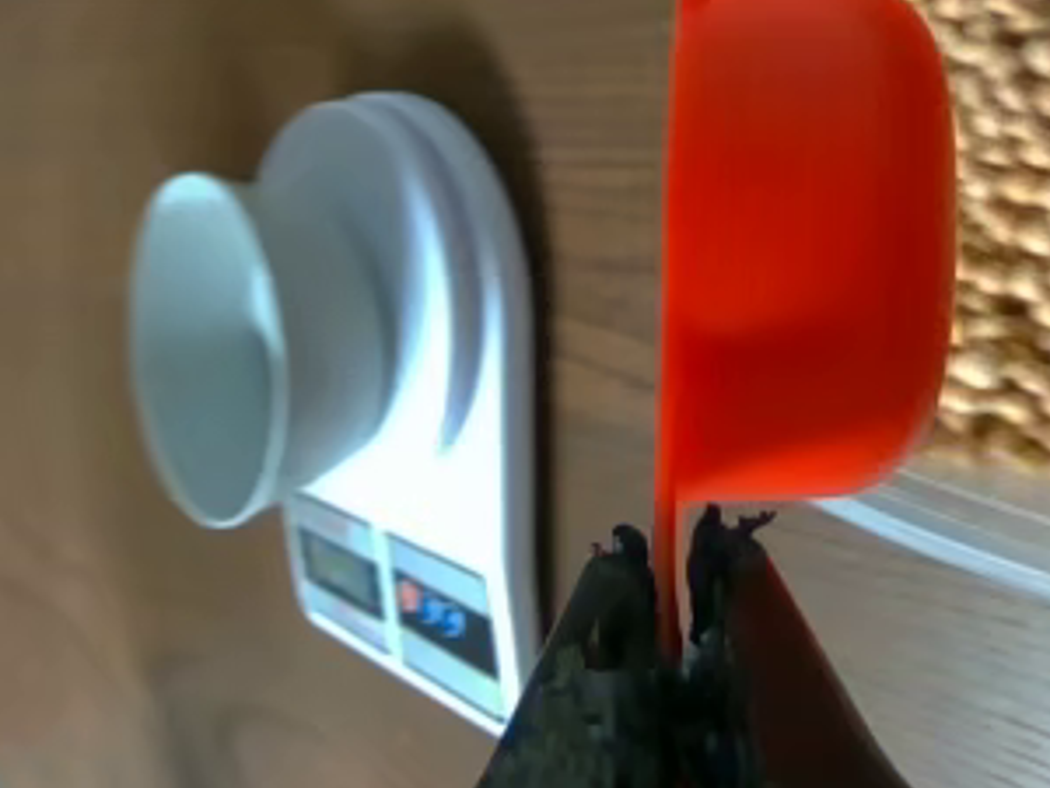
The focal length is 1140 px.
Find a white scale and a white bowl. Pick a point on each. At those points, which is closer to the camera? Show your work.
White scale: pixel (411, 516), depth ~ 41.3 cm
White bowl: pixel (285, 362), depth ~ 34.4 cm
Depths: 34.4 < 41.3
Closer: white bowl
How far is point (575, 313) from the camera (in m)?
0.374
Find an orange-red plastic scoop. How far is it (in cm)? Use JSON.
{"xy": [806, 204], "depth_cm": 9.7}
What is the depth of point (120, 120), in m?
0.659
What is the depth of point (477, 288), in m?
0.369
